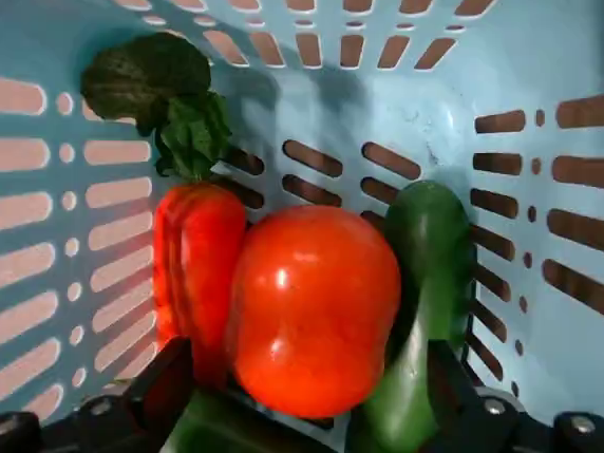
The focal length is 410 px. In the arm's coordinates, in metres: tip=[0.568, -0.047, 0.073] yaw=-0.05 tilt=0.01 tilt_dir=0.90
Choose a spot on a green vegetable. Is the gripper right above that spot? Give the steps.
Green vegetable: pixel (426, 220)
Where the gripper would land: (312, 344)
Offset right in the picture ≈ 0.050 m
Offset up in the picture ≈ 0.043 m
Picture right, in the arm's axes = (cos(yaw), sin(yaw)) = (cos(-0.05), sin(-0.05)) = (0.999, -0.050)
Picture up, in the arm's axes = (-sin(yaw), cos(yaw)) = (0.050, 0.999)
Move = offset right × picture right + offset up × picture up = 0.050 × (0.999, -0.050) + 0.043 × (0.050, 0.999) = (0.052, 0.040) m
Target = tip + move = (0.568, -0.047) + (0.052, 0.040) = (0.620, -0.007) m
Length of the move = √(0.052² + 0.040²) = 0.066 m
Lined up (within 0.02 m)? 0.066 ≥ 0.02, so no
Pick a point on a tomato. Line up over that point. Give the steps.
Tomato: pixel (316, 281)
Where the gripper would land: (312, 344)
Offset right in the picture ≈ 0.003 m
Offset up in the picture ≈ 0.026 m
Picture right, in the arm's axes = (cos(yaw), sin(yaw)) = (cos(-0.05), sin(-0.05)) = (0.999, -0.050)
Picture up, in the arm's axes = (-sin(yaw), cos(yaw)) = (0.050, 0.999)
Move = offset right × picture right + offset up × picture up = 0.003 × (0.999, -0.050) + 0.026 × (0.050, 0.999) = (0.004, 0.026) m
Target = tip + move = (0.568, -0.047) + (0.004, 0.026) = (0.572, -0.021) m
Length of the move = √(0.004² + 0.026²) = 0.026 m
Lined up to begin with (within 0.02 m)? 0.026 ≥ 0.02, so no
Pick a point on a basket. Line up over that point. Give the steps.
Basket: pixel (501, 73)
Where the gripper would land: (312, 344)
Offset right in the picture ≈ 0.077 m
Offset up in the picture ≈ 0.104 m
Picture right, in the arm's axes = (cos(yaw), sin(yaw)) = (cos(-0.05), sin(-0.05)) = (0.999, -0.050)
Picture up, in the arm's axes = (-sin(yaw), cos(yaw)) = (0.050, 0.999)
Move = offset right × picture right + offset up × picture up = 0.077 × (0.999, -0.050) + 0.104 × (0.050, 0.999) = (0.082, 0.100) m
Target = tip + move = (0.568, -0.047) + (0.082, 0.100) = (0.650, 0.053) m
Length of the move = √(0.082² + 0.100²) = 0.129 m
Lined up to begin with (within 0.02 m)? 0.129 ≥ 0.02, so no
